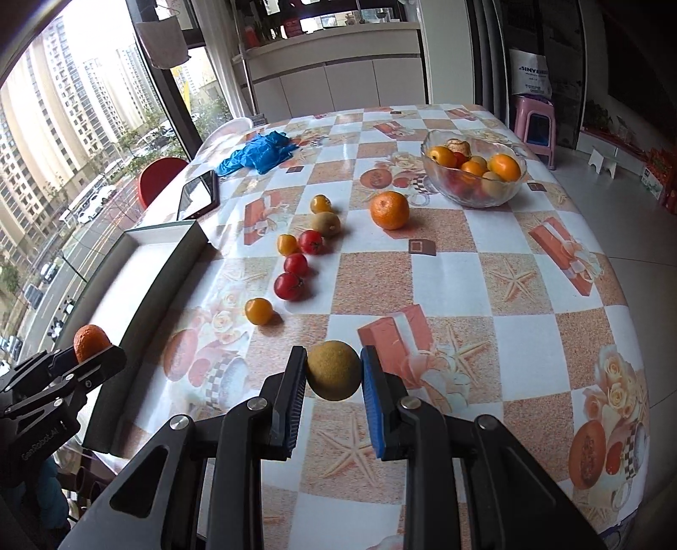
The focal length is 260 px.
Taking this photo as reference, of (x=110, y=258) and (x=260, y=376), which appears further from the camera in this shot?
(x=110, y=258)

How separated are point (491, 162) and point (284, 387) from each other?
0.288m

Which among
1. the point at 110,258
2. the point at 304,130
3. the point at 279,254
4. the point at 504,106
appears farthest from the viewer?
the point at 504,106

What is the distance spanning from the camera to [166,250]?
31.5 cm

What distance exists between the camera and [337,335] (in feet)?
0.626

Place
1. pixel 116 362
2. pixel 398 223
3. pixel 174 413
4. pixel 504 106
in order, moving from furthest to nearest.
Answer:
pixel 504 106
pixel 398 223
pixel 174 413
pixel 116 362

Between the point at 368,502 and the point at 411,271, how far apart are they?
177 mm

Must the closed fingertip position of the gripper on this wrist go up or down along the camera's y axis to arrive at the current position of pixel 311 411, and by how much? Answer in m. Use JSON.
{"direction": "down", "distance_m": 0.044}

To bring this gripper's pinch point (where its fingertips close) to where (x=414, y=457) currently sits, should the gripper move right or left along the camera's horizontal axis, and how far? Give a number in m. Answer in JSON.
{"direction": "right", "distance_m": 0.020}

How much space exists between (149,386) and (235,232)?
203 mm

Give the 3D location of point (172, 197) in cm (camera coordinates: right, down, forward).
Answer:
(-32.8, -18.9, 43.9)

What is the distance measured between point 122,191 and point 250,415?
391.3cm

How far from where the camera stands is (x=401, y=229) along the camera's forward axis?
0.244m

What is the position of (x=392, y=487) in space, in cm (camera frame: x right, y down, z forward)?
(3.6, 11.9, 12.0)

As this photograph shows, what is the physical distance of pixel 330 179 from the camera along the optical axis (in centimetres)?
32.8

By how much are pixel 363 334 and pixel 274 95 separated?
1727 millimetres

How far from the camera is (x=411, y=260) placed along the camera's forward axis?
0.219m

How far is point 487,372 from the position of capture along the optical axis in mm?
148

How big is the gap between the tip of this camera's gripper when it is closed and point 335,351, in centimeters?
2.4

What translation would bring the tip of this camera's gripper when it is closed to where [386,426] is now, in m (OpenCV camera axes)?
(0.015, 0.004, -0.061)

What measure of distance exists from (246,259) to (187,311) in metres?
0.083

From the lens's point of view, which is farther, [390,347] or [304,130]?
[304,130]

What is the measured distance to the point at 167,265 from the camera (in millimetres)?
244

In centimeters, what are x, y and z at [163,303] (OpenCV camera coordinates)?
(-18.4, 1.5, 24.2)

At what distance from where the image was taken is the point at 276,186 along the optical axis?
34.8 cm

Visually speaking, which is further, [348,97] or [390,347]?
[348,97]

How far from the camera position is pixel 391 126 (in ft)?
1.391
